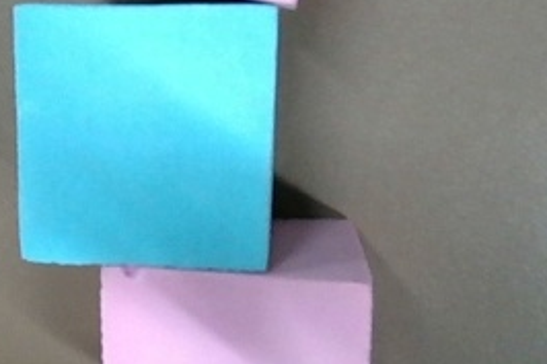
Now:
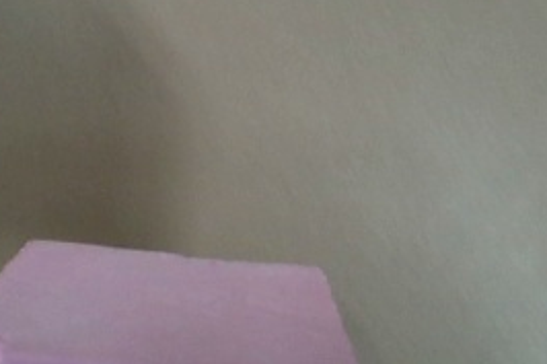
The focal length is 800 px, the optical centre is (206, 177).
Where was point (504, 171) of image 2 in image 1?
out of view
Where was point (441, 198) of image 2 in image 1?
out of view
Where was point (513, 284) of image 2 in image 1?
out of view
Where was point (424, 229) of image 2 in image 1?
out of view
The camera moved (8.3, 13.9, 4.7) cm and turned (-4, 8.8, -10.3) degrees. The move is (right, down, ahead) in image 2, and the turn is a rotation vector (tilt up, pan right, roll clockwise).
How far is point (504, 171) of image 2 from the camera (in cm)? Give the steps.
Same point in image 1: out of view, so can't triangulate
Estimated depth ≈ 23.7 cm
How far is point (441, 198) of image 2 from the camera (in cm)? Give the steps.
Same point in image 1: out of view, so can't triangulate
Estimated depth ≈ 23.8 cm
